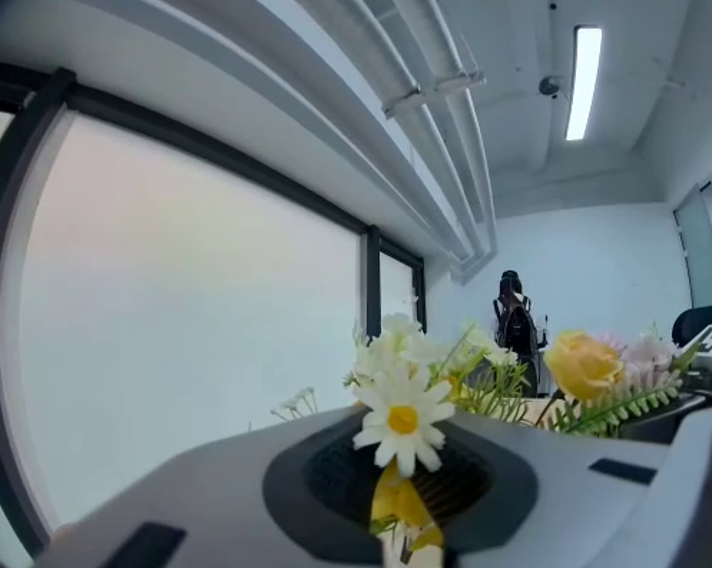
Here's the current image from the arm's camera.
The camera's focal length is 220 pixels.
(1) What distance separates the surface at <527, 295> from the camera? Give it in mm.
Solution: approx. 2157 millimetres
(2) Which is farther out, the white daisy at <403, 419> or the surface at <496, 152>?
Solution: the surface at <496, 152>
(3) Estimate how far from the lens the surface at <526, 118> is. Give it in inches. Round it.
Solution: approx. 63 inches
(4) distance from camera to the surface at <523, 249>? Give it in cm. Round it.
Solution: approx. 228 centimetres
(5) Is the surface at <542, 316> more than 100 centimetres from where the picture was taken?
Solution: yes
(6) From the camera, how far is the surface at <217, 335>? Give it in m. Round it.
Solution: approx. 0.71 metres
